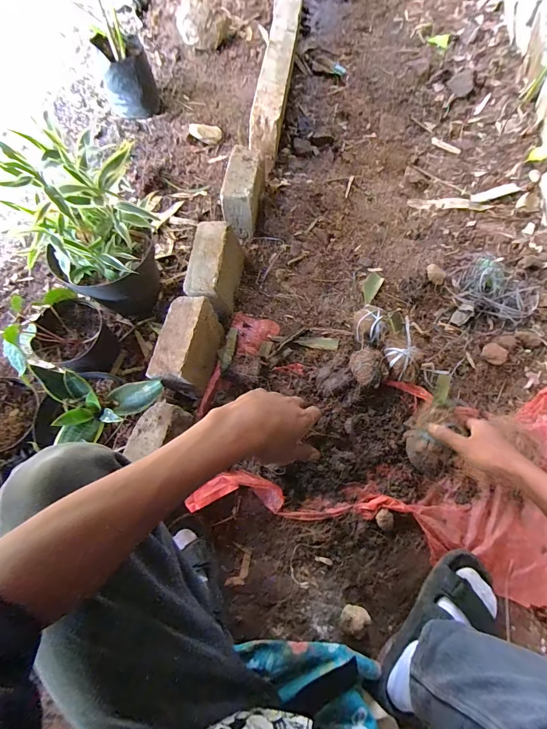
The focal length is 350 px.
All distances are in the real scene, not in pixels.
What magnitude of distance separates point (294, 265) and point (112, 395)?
1.783 ft

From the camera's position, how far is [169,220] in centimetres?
96.7

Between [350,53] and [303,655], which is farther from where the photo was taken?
[350,53]

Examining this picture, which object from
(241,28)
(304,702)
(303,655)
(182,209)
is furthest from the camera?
(241,28)

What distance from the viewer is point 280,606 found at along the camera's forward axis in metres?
0.622

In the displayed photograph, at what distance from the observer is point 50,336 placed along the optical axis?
0.702 metres

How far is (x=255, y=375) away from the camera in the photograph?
725 mm

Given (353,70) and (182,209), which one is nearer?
(182,209)

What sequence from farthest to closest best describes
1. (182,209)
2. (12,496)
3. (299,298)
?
1. (182,209)
2. (299,298)
3. (12,496)

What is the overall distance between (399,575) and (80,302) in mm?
860

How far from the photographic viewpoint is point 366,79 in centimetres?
115.9

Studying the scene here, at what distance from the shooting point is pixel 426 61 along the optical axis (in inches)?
46.23

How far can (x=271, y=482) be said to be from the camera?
0.657 m

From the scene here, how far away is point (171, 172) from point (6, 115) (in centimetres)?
57.8

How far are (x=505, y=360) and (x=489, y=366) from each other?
3.4 cm

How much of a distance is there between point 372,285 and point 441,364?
0.829 ft

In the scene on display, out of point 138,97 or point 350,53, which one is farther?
point 350,53

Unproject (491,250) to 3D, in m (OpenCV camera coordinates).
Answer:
(0.586, -0.307, 0.930)

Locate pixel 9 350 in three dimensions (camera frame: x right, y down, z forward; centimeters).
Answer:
(-45.9, -2.4, 60.2)

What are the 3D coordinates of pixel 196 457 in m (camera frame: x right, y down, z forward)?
(-0.065, 0.078, 0.291)

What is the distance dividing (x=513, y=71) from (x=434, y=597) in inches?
60.80

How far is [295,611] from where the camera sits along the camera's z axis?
61.9cm

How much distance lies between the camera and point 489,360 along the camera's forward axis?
0.790 meters
